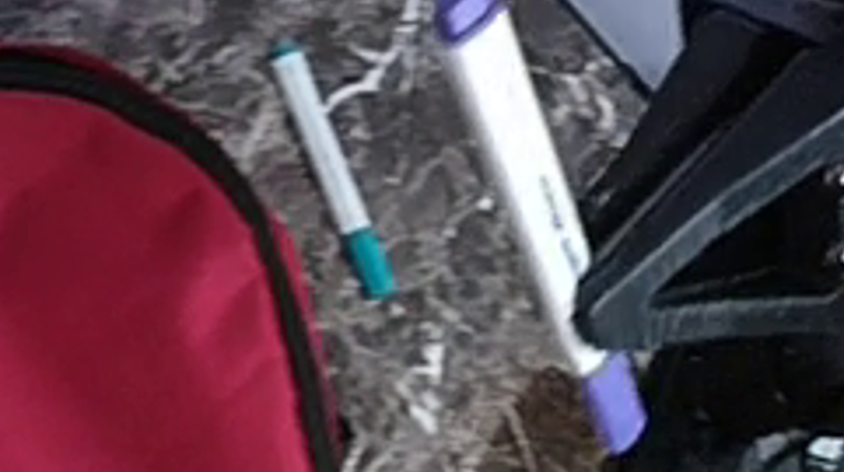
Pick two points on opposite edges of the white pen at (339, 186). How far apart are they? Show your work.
Actual span ≈ 12.5 cm
Opposite edges: (280, 44), (384, 296)
Span in pixels = √((384 - 280)² + (296 - 44)²) = 273 px
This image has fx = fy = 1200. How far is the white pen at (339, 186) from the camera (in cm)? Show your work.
Depth = focal length · actual span / span in pixels = 1200 · 12.5 / 273 = 54.9 cm
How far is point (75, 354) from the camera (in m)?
0.375
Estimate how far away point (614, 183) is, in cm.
25.5
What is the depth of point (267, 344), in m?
0.369
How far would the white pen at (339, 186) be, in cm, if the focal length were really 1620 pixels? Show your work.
Depth = focal length · actual span / span in pixels = 1620 · 12.5 / 273 = 74.2 cm
